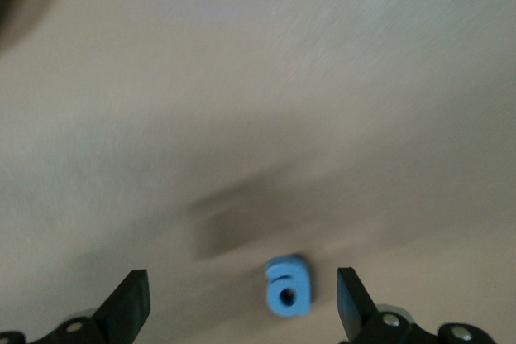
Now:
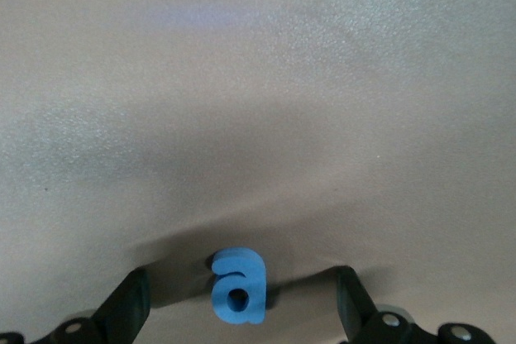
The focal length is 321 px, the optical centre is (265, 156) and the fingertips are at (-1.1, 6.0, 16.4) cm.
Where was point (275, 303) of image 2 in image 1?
[318, 297]
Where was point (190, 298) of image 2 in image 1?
[249, 299]
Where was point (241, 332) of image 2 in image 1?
[292, 323]
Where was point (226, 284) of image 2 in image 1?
[278, 285]
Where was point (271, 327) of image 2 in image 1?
[318, 317]
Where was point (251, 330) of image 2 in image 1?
[301, 320]
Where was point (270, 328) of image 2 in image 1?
[318, 317]
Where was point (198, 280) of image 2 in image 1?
[255, 284]
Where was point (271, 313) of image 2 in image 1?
[315, 306]
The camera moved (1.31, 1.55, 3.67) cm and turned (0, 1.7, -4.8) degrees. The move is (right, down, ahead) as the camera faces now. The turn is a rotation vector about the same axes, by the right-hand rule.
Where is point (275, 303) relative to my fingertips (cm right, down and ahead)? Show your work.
In image 1: (318, 297)
Lens distortion: small
Without the rotation = (318, 297) rotated by (0, -1.7, 4.8) degrees = (296, 300)
Disparity in x = 296 - 275 = 21 px
Pixels from centre = 296 - 265 = 31 px
Depth = (focal length * move right - pixels from centre * move ahead) / disparity = (321 * 1.31 - 31 * 3.67) / 21 = (420.51 - 113.77) / 21 = 306.74 / 21 = 14.6 cm
Right of the camera = (x - centre x) * depth / focal length = (275 - 265) * 14.6 / 321 = 0.5 cm
Down from the camera = (y - centre y) * depth / focal length = (303 - 156) * 14.6 / 321 = 6.7 cm
Offset = (right, down, depth) - fingertips = (0.5, 6.7, 14.6) - (-1.1, 6.0, 16.4) = (1.6, 0.7, -1.8) cm
Between the fingers? yes
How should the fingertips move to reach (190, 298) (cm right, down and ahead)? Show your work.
In image 1: (249, 299)
Lens distortion: small
Without the rotation = (249, 299) rotated by (0, -1.7, 4.8) degrees = (227, 297)
Disparity in x = 227 - 190 = 37 px
Pixels from centre = 227 - 265 = -38 px
Depth = (focal length * move right - pixels from centre * move ahead) / disparity = (321 * 1.31 - (-38) * 3.67) / 37 = (420.51 - (-139.46)) / 37 = 559.97 / 37 = 15.1 cm
Right of the camera = (x - centre x) * depth / focal length = (190 - 265) * 15.1 / 321 = -3.5 cm
Down from the camera = (y - centre y) * depth / focal length = (298 - 156) * 15.1 / 321 = 6.7 cm
Offset = (right, down, depth) - fingertips = (-3.5, 6.7, 15.1) - (-1.1, 6.0, 16.4) = (-2.4, 0.7, -1.3) cm
Between the fingers? maybe
